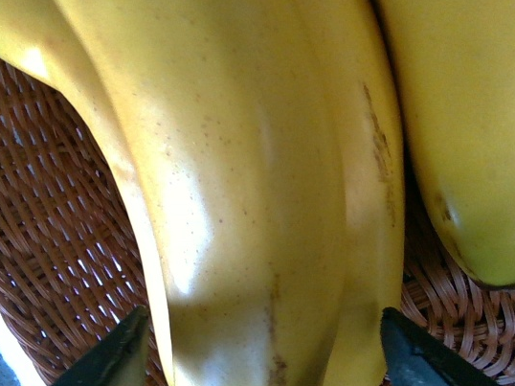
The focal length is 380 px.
Tell me which way, left or right, the TCP should go for the basket at column 19, row 179.
Answer: left
How much farther forward along the approach axis is the basket at column 19, row 179 than the fingertips? Round it.
Answer: approx. 9cm
